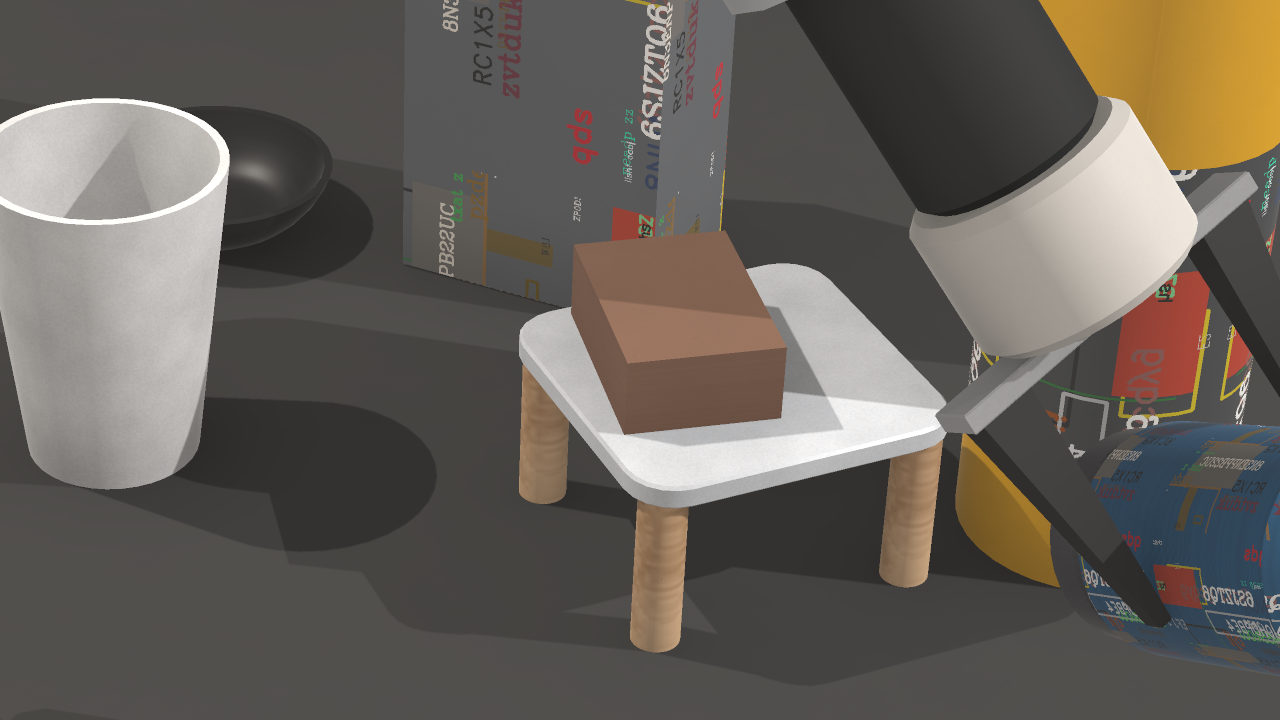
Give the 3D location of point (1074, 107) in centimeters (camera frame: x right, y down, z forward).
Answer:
(10.6, -6.2, 82.4)

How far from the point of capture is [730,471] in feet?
3.326

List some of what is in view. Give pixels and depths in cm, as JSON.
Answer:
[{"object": "jar", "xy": [1189, 540], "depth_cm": 85.0}, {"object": "block", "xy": [677, 332], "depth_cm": 102.9}]

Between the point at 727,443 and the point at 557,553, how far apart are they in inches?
3.32

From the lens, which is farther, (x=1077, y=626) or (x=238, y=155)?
(x=238, y=155)

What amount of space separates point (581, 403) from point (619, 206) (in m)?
0.148

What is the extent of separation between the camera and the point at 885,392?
105.4 cm

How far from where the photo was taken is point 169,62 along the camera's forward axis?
1.345m

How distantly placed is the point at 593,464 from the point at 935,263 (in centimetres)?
30.3

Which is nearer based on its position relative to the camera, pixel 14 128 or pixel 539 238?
pixel 14 128

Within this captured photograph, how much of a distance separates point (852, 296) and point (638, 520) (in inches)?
8.94

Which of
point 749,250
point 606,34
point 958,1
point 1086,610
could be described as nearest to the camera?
point 958,1

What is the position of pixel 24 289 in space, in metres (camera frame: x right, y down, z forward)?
(-0.192, -0.022, 1.055)

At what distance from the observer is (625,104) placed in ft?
3.773

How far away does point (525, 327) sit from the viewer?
3.530 feet

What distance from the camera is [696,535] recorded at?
109.2 cm

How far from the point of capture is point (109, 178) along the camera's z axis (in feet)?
3.632

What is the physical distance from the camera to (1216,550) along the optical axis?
83.9 centimetres
